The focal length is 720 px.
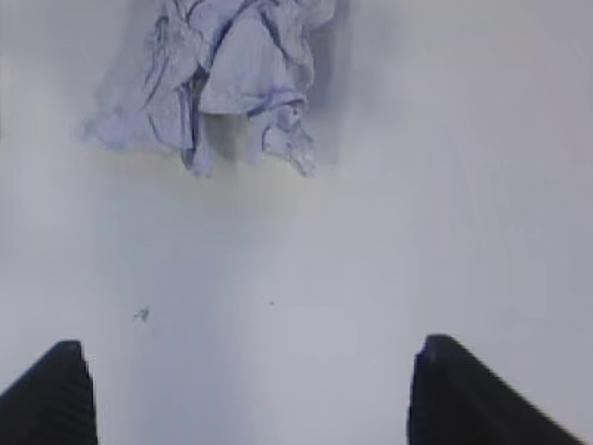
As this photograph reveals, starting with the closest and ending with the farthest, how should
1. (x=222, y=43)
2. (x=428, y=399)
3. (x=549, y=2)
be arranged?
(x=428, y=399), (x=222, y=43), (x=549, y=2)

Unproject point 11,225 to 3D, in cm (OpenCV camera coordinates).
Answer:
(-12.5, 0.1, 31.2)

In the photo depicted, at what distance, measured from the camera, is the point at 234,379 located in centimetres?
31.9

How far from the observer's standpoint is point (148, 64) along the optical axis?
294mm

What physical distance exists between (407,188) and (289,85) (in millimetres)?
73

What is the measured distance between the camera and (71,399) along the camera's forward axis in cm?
10.3

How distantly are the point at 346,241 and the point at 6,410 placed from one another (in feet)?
0.753

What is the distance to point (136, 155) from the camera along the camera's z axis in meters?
0.309

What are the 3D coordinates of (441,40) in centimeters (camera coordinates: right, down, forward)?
(6.0, -7.5, 30.4)

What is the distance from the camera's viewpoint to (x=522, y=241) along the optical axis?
0.313 m

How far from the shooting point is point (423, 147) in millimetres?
308

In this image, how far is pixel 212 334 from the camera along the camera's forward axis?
317mm

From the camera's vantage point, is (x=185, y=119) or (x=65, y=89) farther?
(x=65, y=89)

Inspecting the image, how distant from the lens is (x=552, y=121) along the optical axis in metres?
0.307

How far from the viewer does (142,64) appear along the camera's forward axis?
0.302m

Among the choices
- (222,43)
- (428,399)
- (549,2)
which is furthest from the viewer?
(549,2)

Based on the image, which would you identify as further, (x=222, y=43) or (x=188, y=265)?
(x=188, y=265)

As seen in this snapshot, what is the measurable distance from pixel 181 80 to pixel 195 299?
0.097 metres

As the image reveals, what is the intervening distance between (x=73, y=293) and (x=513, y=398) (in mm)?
251

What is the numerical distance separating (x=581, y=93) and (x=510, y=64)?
0.102 feet

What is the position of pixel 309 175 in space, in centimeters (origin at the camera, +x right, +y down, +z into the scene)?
(0.5, -1.9, 28.9)

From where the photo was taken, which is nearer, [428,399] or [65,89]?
[428,399]

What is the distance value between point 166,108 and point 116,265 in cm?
7.5
